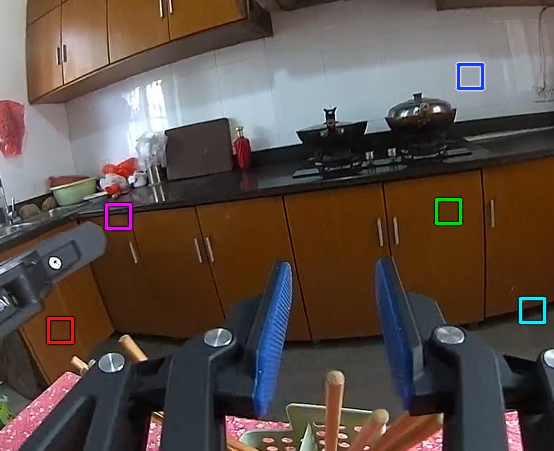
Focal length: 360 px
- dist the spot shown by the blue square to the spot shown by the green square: 0.8 meters
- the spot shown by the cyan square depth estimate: 1.3 meters
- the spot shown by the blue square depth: 1.5 meters
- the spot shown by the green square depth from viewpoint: 1.2 meters
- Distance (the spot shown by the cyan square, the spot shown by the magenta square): 2.0 meters
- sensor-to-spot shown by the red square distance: 1.5 meters
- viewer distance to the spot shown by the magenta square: 1.6 meters
